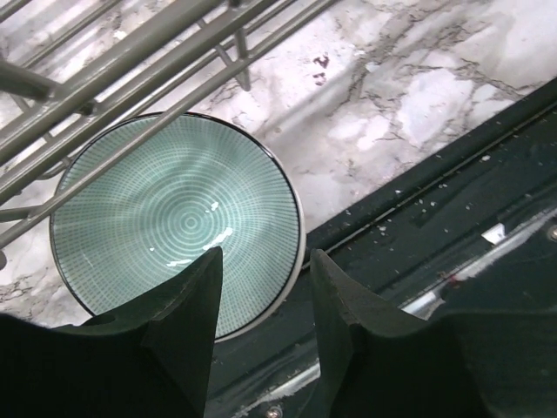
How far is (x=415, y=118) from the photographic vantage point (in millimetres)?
233

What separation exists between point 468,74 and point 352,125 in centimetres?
8.8

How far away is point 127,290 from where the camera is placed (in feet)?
0.589

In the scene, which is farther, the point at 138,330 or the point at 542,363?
the point at 138,330

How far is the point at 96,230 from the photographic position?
169mm

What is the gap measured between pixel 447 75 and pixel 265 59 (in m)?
0.125

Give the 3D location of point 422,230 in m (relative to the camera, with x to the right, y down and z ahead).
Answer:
(0.101, 0.012, 0.242)

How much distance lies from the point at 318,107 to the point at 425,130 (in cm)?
7.6

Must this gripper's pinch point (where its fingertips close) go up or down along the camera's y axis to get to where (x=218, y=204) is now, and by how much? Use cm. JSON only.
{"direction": "up", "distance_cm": 2.4}

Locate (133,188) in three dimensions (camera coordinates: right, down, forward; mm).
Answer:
(-78, -13, 180)

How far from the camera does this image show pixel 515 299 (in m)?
0.246

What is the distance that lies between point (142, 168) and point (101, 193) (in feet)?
0.076

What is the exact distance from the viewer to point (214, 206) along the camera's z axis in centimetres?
20.0

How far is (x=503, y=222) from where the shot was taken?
0.799 feet

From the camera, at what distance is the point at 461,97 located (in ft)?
0.765

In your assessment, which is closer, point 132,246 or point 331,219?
point 132,246

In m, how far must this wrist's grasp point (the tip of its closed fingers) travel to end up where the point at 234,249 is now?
0.050

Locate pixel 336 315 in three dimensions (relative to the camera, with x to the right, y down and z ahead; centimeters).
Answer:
(1.3, 2.4, 8.0)

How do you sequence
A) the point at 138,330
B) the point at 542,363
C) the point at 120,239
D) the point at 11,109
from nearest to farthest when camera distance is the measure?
the point at 542,363, the point at 138,330, the point at 120,239, the point at 11,109

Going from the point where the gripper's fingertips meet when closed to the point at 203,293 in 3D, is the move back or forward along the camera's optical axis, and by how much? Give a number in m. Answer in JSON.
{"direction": "back", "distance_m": 0.039}

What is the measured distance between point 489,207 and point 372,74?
4.98 inches

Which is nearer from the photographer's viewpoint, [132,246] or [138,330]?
[138,330]

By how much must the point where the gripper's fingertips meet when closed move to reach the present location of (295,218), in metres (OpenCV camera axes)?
(0.014, -0.016, 0.019)

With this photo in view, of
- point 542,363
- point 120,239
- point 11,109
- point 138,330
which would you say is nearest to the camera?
point 542,363

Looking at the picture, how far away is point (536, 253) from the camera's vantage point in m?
0.244

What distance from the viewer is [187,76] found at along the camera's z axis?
0.220m

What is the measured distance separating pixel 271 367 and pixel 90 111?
0.211 m
